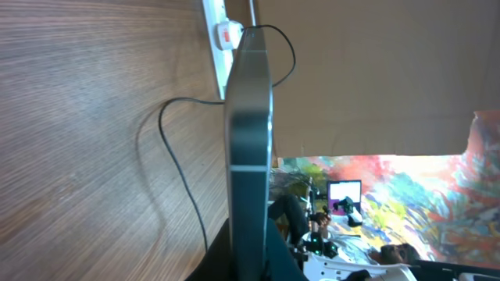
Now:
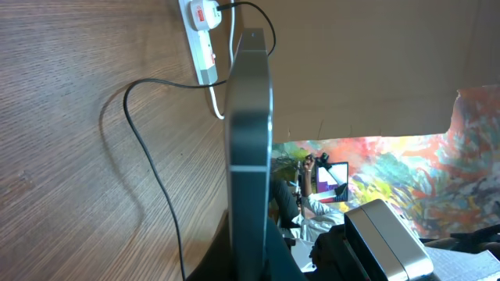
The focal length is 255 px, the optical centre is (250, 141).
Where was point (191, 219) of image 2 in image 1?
[208, 228]
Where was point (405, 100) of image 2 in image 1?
[420, 120]
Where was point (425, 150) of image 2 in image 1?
[442, 171]
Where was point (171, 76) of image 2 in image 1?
[197, 91]
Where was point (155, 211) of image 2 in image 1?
[177, 217]
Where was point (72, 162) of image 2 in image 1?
[112, 167]
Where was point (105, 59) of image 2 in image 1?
[144, 76]
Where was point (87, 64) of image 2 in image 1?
[129, 80]
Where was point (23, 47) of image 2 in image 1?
[83, 66]
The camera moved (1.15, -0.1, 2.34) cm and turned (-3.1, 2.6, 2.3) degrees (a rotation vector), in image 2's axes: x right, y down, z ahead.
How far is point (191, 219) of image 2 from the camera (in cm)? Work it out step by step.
Match in image 1: (208, 228)
Lens distortion: small
Without the rotation = (208, 228) rotated by (3.1, -2.6, -2.3) degrees = (200, 215)
Disparity in x = 200 − 191 = 9 px, too small to triangulate
Estimated depth ≈ 44.7 cm
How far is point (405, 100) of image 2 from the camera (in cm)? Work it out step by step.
Match in image 1: (420, 120)
Lens distortion: small
Without the rotation = (420, 120) rotated by (3.1, -2.6, -2.3) degrees = (404, 100)
Disparity in x = 404 − 405 = -1 px, too small to triangulate
Estimated depth ≈ 82.5 cm
